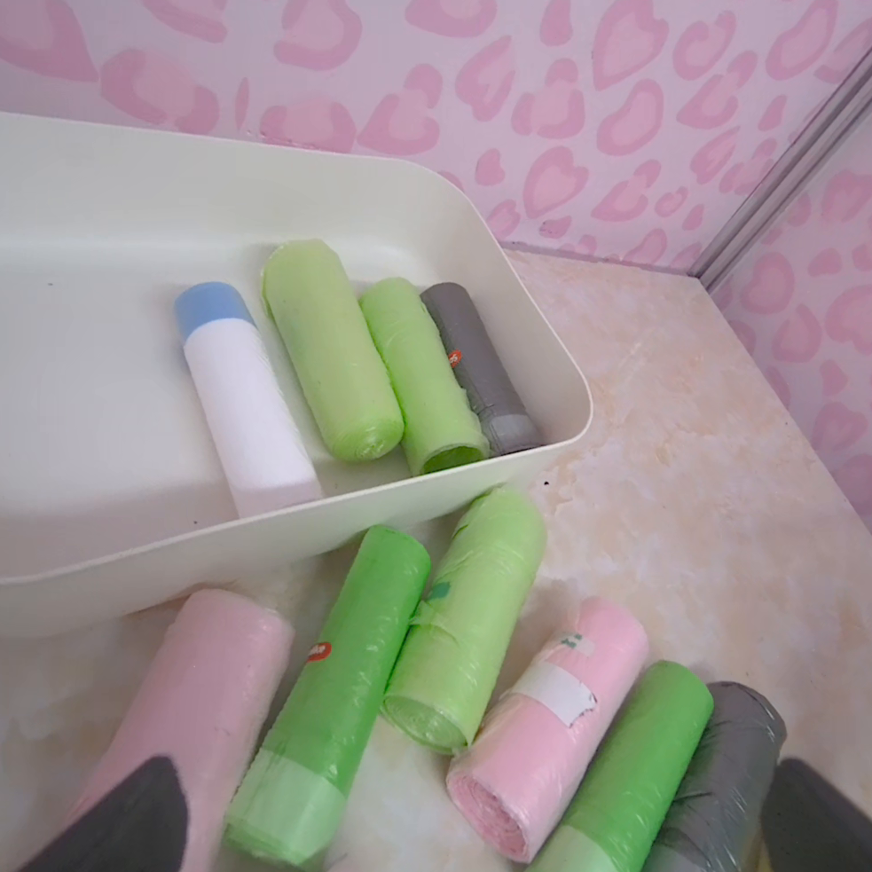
Question: how far is the green roll seen at column 341, row 713 away from the gripper tips
Give it in cm.
Answer: 18.4 centimeters.

Question: how far is the pink roll seen at column 201, row 695 away from the gripper tips
Give it in cm.
Answer: 18.3 centimeters.

Question: how far is the box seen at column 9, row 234 off the gripper line vertically in the hand cam
Give it in cm.
Answer: Up by 3.6 centimeters.

Question: Is the box leftwards compared to the claw? True or false?
Answer: True.

